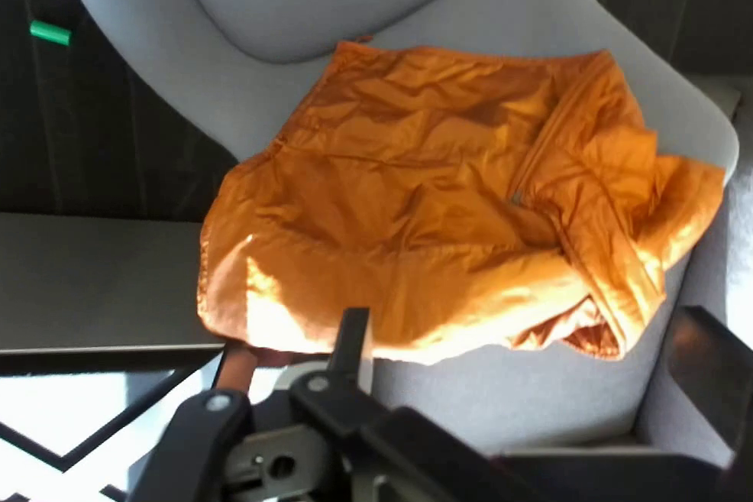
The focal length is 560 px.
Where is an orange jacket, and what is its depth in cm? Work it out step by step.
Pixel: (462, 199)
Edge pixels: (218, 197), (713, 213)
Size in the image = √((713 - 218)² + (213 - 197)²) = 495 px
Real size ≈ 56.1 cm
Depth = focal length × real size / size in the image = 560 × 56.1 / 495 = 63.5 cm
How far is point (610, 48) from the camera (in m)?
0.72
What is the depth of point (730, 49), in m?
1.75
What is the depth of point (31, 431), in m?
0.72
